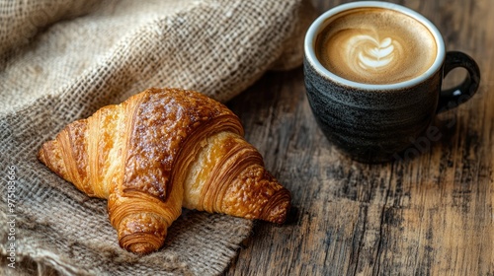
Let's figure out how wide the mug handle seen at <464, 87> is.

0.02 metres

how long the golden brown pastry seen at <165, 165> in real life
[1] 0.24 metres
[2] 0.15 metres
[3] 0.62 metres
[4] 0.38 metres

2

What's the length of the vector from the mug handle seen at <464, 87> to the golden brown pastry seen at <165, 165>?
[1] 0.36 metres
[2] 0.20 metres

2

